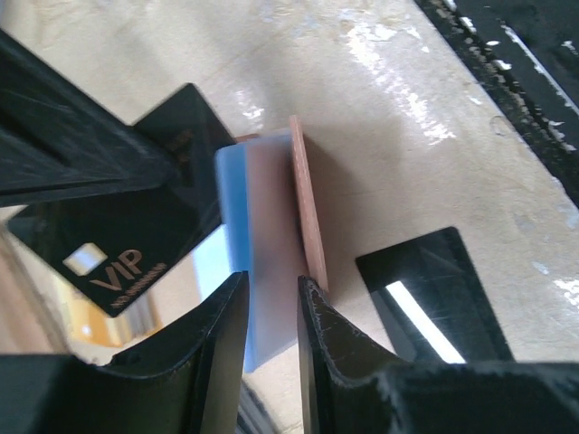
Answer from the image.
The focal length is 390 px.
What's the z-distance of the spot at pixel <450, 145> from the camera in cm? 16.7
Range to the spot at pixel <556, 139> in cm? 14.6
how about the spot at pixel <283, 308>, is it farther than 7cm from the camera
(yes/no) yes
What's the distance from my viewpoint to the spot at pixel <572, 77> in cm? 13.9
